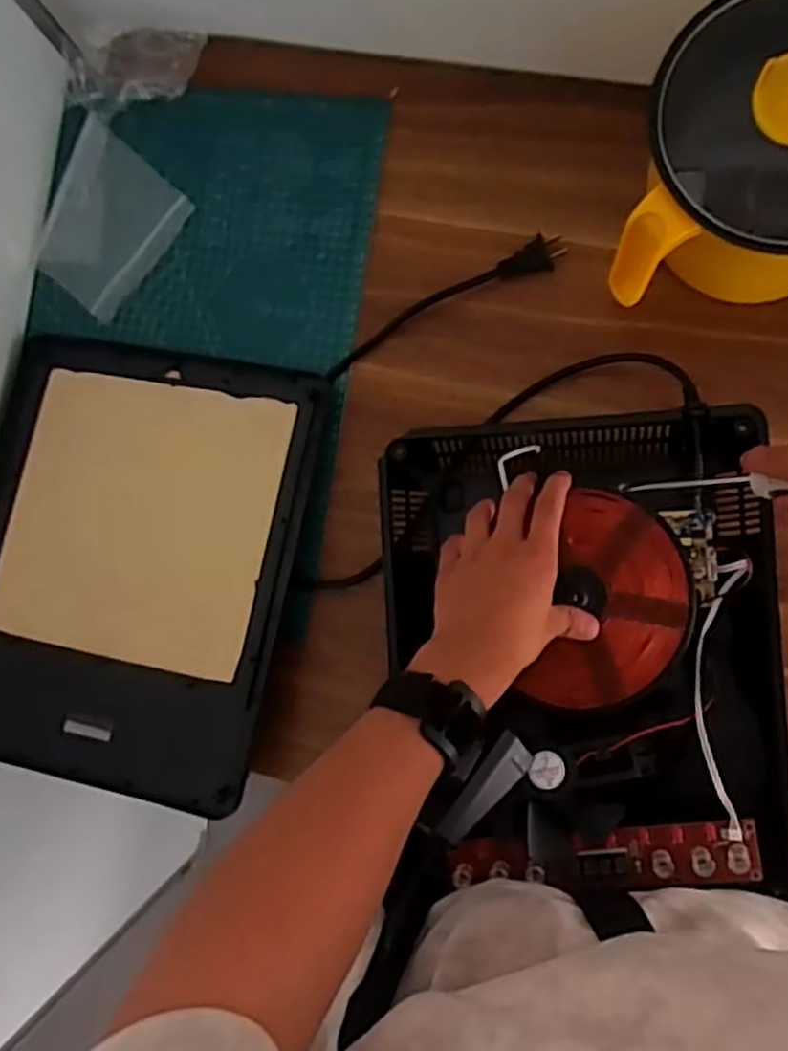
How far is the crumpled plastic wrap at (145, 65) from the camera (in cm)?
63.6
